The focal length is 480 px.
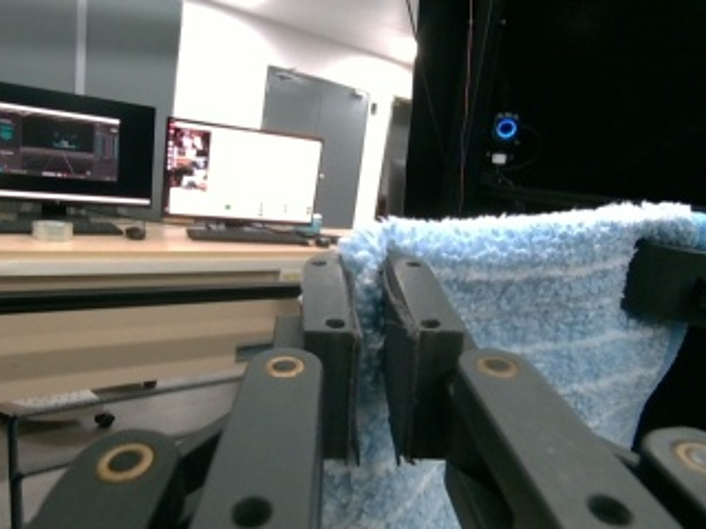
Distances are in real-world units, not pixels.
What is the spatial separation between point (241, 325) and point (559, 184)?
1.091 m

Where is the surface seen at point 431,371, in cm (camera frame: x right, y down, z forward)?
(1.2, 1.7, 7.8)

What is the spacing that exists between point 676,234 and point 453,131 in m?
1.432

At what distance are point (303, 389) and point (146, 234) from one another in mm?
1616

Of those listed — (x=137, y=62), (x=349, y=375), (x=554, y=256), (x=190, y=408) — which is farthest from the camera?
(x=190, y=408)

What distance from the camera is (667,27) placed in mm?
1253

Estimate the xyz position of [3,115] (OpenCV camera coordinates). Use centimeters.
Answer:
(-104.6, -44.6, 133.3)

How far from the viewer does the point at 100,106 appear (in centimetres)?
149.0

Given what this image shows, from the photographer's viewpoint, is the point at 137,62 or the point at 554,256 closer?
the point at 554,256

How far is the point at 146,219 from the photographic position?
1.790m

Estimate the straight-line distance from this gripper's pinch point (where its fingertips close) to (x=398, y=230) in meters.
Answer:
0.025

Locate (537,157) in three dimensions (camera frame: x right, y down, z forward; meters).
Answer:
(0.568, -0.333, 1.534)

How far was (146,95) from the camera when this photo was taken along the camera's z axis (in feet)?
5.777

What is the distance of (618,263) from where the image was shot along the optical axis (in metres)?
0.168

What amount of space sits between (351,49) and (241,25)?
1.407 m

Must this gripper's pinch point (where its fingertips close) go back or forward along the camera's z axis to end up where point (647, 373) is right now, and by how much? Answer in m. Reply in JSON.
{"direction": "forward", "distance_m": 0.073}

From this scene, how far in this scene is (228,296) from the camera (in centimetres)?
115.6

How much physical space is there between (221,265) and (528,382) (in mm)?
1437

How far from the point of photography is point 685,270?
156 millimetres

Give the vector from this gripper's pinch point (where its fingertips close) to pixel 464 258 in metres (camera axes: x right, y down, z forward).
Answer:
(0.029, -0.008, 0.019)

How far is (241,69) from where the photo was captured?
15.335 feet

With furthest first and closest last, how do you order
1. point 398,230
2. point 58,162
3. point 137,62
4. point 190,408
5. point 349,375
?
point 190,408 > point 137,62 > point 58,162 > point 398,230 > point 349,375

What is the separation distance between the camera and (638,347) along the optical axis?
7.11 inches

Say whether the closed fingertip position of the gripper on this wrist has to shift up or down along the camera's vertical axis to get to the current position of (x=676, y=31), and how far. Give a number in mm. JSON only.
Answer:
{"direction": "up", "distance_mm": 580}

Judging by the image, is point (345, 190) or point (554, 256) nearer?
point (554, 256)

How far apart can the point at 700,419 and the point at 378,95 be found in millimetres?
5301

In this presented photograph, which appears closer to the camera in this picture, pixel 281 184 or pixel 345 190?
pixel 281 184
